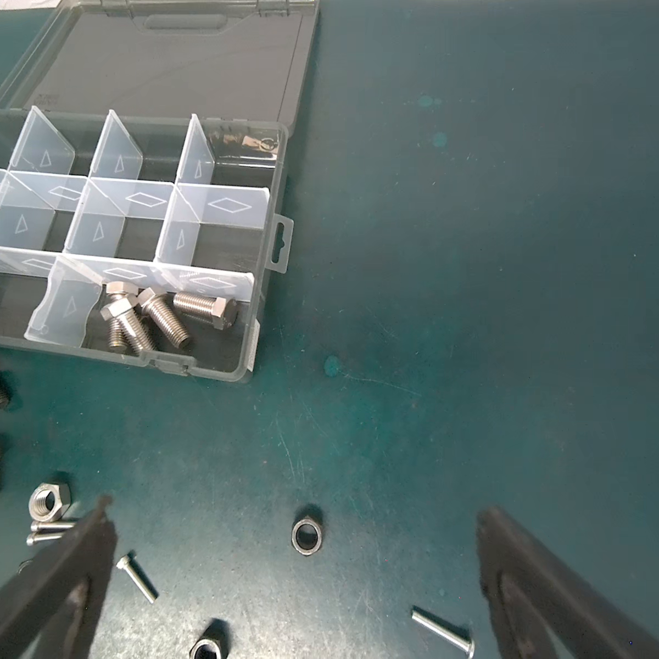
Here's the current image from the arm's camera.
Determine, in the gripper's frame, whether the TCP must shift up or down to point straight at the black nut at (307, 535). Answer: down
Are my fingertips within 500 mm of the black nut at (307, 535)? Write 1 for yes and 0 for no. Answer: 1
